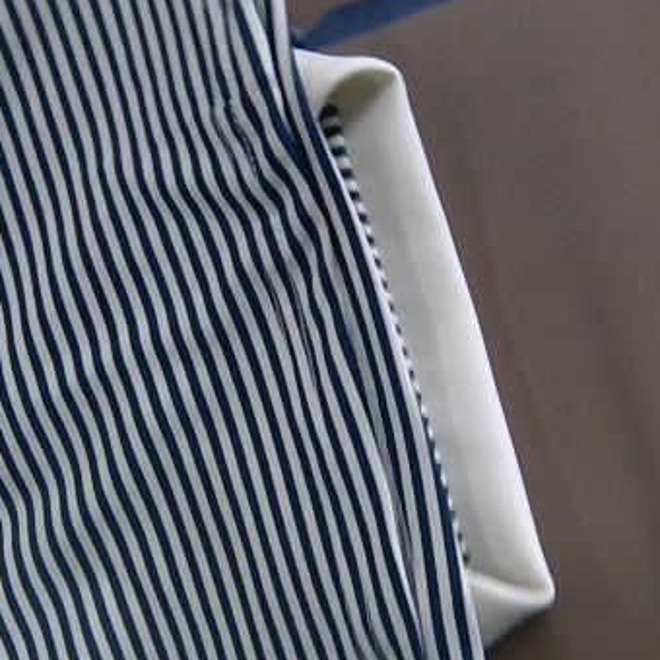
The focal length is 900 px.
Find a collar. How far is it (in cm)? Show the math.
Pixel: (433, 340)
Edge pixels: (345, 56), (526, 618)
Span in pixels = sqrt((526 - 345)^2 + (618 - 56)^2) = 590 px
Physical span: about 16.2 cm
Distance from the camera = focal length * physical span / span in pixels = 900 * 16.2 / 590 = 24.7 cm
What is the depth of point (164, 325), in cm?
25.6
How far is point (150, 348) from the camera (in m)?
0.257
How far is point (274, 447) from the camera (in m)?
0.253
